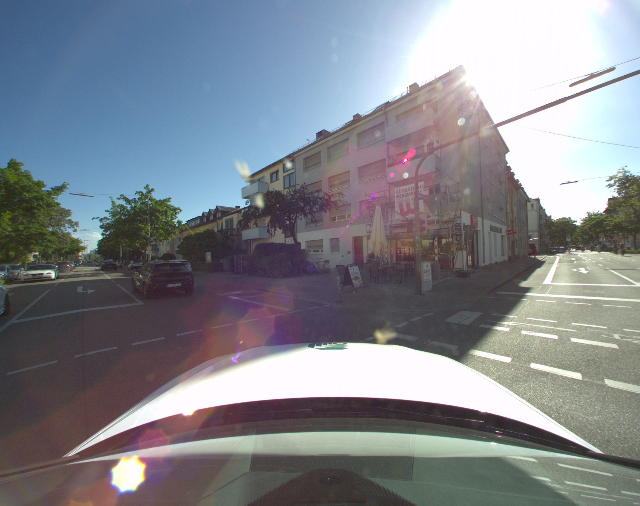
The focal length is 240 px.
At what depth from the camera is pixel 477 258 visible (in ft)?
58.4

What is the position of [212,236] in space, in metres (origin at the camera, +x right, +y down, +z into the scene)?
(-14.04, -1.93, 30.08)

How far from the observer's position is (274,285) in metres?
12.9

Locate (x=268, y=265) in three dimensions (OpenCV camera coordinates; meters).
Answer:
(-3.74, 0.91, 15.96)

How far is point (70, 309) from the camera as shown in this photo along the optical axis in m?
8.02

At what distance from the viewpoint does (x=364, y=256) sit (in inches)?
780

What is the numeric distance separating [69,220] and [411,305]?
68.2 m

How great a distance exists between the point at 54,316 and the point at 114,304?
5.51 ft

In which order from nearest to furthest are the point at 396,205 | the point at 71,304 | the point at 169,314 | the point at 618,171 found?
1. the point at 169,314
2. the point at 71,304
3. the point at 396,205
4. the point at 618,171

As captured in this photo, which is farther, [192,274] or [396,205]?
[396,205]

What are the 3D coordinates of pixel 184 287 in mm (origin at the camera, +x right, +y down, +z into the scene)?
(-5748, 1452, 9815)

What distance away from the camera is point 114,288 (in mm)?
13372

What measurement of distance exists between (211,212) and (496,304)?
45949mm

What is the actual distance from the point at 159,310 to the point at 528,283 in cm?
1606

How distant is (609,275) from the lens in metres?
13.3

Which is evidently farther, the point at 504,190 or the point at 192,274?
the point at 504,190

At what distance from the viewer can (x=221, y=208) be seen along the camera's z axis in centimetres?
4228

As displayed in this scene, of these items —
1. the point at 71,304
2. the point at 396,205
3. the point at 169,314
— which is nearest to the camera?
the point at 169,314

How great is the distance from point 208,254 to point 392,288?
22.8 metres

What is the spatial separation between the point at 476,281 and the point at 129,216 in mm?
36096

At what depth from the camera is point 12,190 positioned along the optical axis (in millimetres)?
17007

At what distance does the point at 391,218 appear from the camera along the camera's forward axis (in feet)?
53.5
